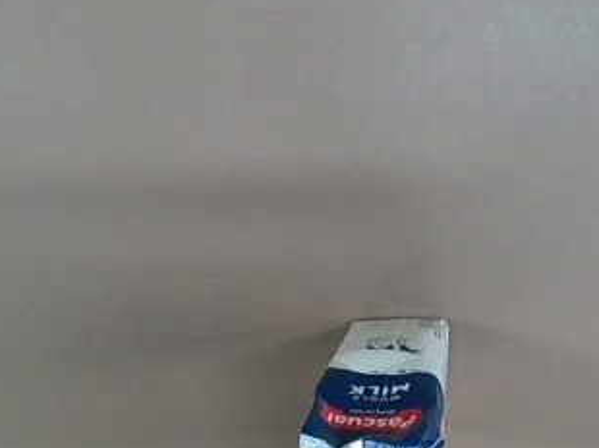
The estimated depth of the point at column 487, row 431 from the camera is 56.6 cm.
Going straight from the point at column 4, row 294 to the point at column 487, row 431 covers 38.8 cm.
The point at column 161, row 97 sits 56.7 cm from the camera.
The point at column 501, row 74 is at a depth of 52.1 cm.
